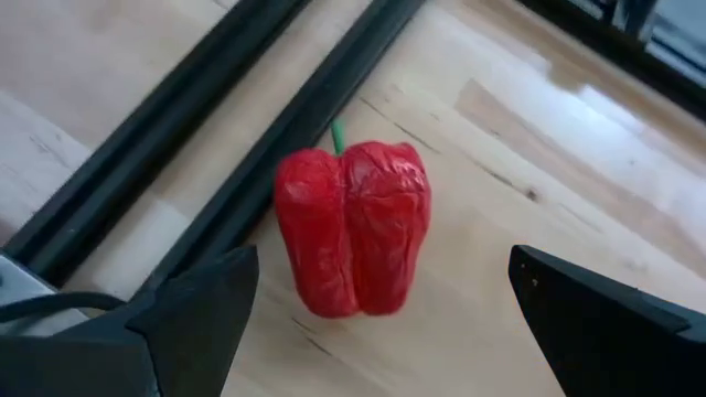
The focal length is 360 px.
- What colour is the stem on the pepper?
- Green.
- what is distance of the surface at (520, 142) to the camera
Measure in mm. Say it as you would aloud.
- two hundred sixteen millimetres
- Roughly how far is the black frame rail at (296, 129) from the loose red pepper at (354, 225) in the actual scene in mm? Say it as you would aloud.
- seventy-three millimetres
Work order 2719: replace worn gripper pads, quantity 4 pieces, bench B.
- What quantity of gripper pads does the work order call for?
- The work order calls for 4 pieces.
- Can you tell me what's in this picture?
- A toy-like red bell pepper with a green stem lies on a wooden surface between two dark gripper fingers, with black rails beside it.
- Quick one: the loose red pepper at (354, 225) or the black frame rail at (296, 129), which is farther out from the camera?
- the black frame rail
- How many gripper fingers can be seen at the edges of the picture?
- Two gripper fingers are visible.
